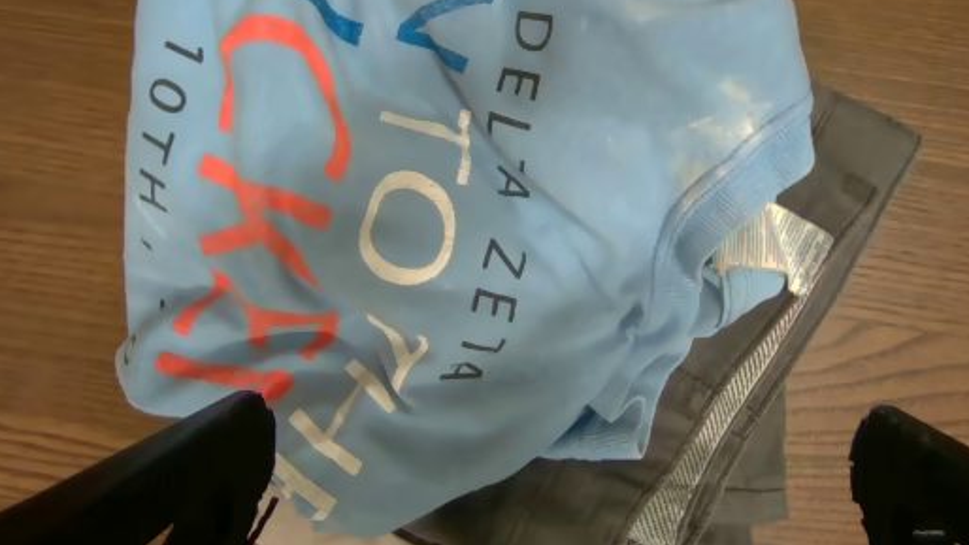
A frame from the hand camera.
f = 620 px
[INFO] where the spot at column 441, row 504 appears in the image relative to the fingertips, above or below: below
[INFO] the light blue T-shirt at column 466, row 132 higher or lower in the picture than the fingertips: higher
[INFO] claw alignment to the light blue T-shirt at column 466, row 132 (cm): 3 left, 1 up
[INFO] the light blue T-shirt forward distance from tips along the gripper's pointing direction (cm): 12
